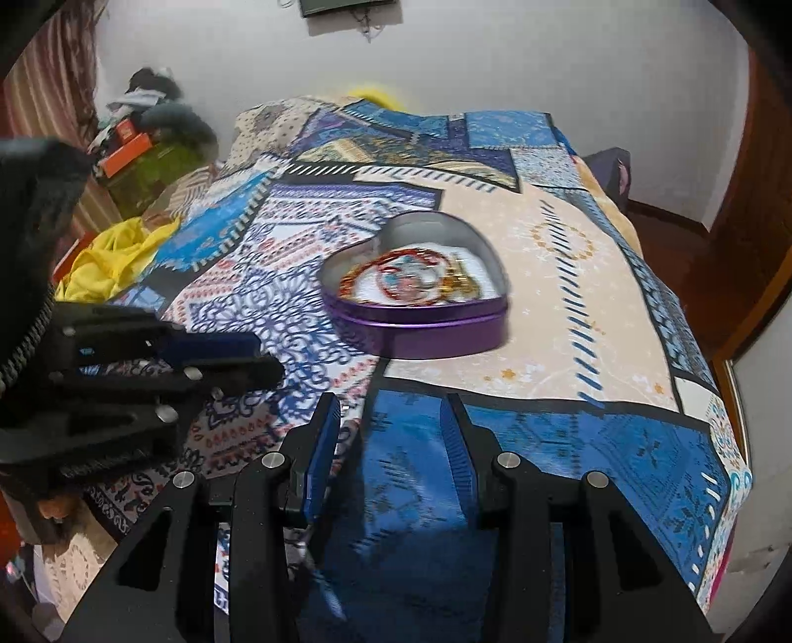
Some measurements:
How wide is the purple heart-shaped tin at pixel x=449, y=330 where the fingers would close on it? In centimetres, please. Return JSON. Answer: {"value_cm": 9.2}
